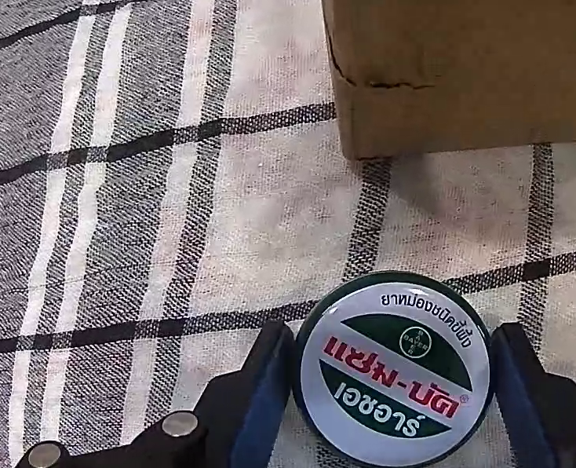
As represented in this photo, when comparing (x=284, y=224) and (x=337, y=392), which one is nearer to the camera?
(x=337, y=392)

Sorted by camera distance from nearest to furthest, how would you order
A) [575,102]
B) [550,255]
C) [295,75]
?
[575,102] → [550,255] → [295,75]

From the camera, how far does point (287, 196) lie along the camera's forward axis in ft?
0.441

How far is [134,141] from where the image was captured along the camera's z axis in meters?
0.145

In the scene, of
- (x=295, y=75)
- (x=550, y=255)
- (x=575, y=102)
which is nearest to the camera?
(x=575, y=102)

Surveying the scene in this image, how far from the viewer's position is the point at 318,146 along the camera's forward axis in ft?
0.445

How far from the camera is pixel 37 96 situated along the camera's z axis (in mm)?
155

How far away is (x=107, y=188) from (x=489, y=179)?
0.375 ft

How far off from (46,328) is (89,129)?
0.065 m

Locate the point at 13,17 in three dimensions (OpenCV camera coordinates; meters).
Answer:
(-0.122, -0.086, 0.166)

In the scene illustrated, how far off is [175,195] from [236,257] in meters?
0.026

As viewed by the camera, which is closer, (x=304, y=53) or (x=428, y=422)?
(x=428, y=422)

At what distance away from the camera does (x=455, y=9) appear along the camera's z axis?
0.060 meters

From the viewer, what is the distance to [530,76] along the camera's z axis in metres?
0.080

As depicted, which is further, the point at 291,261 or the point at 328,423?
the point at 291,261

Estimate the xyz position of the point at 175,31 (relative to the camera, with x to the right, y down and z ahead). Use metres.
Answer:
(-0.041, -0.067, 0.151)

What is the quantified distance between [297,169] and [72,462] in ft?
0.311

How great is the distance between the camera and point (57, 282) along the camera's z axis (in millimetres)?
141

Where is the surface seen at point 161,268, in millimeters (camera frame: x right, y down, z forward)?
(-37, 10, 136)

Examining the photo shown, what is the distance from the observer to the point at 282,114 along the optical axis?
139 mm

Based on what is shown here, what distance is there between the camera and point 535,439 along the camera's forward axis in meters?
0.074

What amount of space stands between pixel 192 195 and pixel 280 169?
0.027 metres

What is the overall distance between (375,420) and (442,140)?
7.1cm
